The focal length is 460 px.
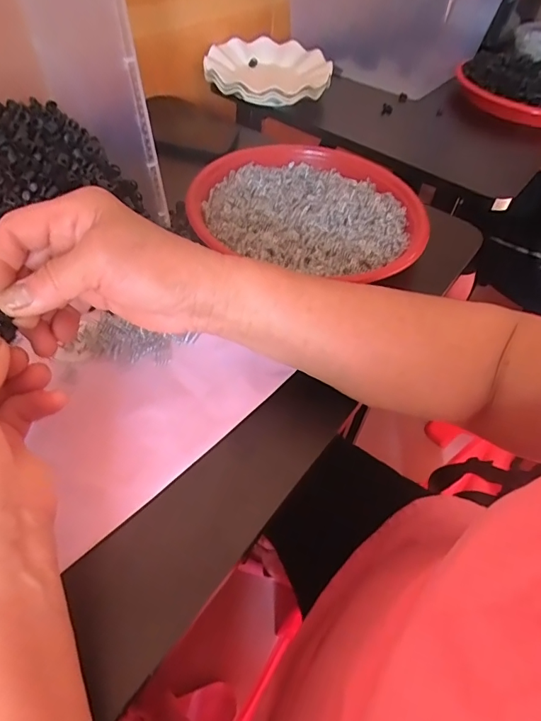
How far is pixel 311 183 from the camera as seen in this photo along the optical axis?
515mm

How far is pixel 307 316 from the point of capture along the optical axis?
28.9 cm

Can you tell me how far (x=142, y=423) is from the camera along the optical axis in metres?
0.32

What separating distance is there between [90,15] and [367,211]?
0.29 metres

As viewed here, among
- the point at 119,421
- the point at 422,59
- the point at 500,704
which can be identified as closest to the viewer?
the point at 500,704

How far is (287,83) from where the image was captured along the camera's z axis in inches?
28.05

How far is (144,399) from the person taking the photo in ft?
1.08

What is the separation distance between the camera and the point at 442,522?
0.42 m

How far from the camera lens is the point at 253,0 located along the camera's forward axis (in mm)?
736

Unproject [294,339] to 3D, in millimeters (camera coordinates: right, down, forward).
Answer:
(15, -13, 294)

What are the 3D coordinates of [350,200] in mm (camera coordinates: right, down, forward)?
(84, -168, 482)

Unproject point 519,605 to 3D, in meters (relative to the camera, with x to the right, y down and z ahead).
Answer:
(0.103, 0.102, 0.190)

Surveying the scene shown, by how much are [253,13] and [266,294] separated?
71.5cm

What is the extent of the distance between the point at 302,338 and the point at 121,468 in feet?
0.47

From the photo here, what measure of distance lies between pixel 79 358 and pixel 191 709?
0.73 m

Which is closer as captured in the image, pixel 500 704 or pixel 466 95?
pixel 500 704

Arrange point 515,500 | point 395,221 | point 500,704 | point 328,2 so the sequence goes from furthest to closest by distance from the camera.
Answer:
point 328,2 > point 395,221 > point 515,500 > point 500,704

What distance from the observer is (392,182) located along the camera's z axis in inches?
19.73

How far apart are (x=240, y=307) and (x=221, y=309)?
0.01 metres

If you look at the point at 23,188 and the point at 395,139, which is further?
the point at 395,139

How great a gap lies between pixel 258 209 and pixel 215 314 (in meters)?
0.22

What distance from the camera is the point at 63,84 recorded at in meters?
0.41

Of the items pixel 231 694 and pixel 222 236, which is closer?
pixel 222 236
